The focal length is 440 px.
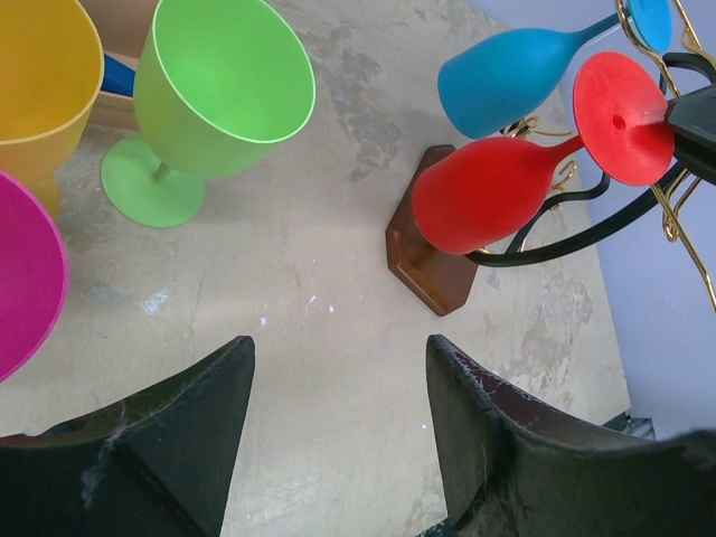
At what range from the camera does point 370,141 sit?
492 millimetres

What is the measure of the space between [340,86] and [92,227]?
0.299 meters

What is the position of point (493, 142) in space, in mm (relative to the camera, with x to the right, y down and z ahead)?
(91, -91, 303)

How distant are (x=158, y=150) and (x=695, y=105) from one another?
0.954ft

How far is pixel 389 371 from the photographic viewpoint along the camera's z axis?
1.454 ft

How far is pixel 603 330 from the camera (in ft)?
2.523

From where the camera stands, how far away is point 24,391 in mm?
261

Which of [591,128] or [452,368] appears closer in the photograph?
[452,368]

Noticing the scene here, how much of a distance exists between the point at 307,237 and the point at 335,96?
0.559 ft

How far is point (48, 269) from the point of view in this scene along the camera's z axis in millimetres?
156

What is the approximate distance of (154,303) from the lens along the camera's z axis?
12.46 inches

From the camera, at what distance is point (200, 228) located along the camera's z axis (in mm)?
349

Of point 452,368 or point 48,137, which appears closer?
point 452,368

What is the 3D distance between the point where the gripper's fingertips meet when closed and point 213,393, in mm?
52

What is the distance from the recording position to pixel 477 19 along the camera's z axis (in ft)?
2.321

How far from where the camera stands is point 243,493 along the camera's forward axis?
0.329 meters

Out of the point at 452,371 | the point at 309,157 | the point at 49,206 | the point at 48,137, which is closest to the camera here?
the point at 452,371

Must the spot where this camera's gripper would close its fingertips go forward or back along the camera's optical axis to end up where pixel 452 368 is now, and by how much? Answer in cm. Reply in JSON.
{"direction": "back", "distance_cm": 3.8}

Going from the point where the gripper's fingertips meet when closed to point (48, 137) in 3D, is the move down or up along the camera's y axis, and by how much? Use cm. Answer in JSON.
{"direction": "up", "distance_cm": 7.2}

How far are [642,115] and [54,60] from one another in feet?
0.969

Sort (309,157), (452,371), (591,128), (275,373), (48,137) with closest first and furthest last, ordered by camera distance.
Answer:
(452,371) → (48,137) → (591,128) → (275,373) → (309,157)

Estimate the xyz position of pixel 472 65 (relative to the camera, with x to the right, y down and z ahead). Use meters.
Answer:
(0.095, -0.181, 0.378)

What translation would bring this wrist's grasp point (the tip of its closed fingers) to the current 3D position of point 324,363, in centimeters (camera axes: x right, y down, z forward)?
(-2.7, 5.8, 25.0)

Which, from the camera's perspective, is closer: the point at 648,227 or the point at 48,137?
the point at 48,137

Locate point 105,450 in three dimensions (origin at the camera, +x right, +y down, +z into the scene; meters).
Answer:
(-0.037, 0.025, 0.061)

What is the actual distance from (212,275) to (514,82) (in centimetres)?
29.6

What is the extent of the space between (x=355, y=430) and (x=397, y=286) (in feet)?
0.507
